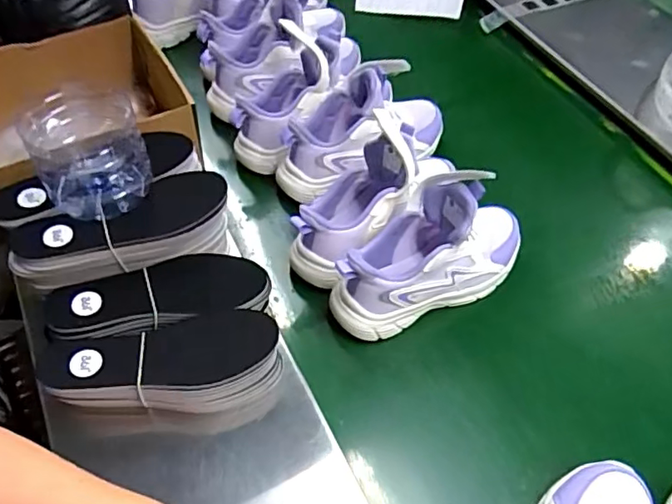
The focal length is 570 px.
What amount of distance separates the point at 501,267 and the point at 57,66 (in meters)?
0.63

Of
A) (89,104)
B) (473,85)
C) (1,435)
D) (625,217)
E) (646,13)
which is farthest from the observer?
(646,13)

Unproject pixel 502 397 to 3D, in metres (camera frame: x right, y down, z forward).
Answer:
(0.167, 0.148, 0.574)

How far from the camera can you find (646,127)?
841mm

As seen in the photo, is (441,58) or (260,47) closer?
(260,47)

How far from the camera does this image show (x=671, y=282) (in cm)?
65.8

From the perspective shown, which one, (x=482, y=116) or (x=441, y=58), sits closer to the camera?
(x=482, y=116)

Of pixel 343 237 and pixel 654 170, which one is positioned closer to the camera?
pixel 343 237

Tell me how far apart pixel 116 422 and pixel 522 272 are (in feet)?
1.56

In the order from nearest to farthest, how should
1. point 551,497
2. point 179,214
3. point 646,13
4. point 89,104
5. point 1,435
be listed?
point 1,435, point 551,497, point 179,214, point 89,104, point 646,13

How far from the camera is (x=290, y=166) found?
0.70 meters

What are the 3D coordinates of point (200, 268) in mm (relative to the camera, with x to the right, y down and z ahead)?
(-137, 17, 571)

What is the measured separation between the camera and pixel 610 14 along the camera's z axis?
98.2cm

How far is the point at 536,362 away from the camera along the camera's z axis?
60.0 centimetres

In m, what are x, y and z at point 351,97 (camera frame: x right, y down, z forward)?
(0.017, -0.186, 0.722)

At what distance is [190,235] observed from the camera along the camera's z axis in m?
0.56

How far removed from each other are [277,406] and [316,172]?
0.982 feet

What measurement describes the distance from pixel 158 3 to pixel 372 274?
24.64 inches

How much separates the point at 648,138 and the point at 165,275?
0.70 m

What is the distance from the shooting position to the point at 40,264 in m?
0.53

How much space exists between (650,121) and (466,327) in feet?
1.44

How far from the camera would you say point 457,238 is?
0.57m

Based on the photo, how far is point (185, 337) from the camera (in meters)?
0.51
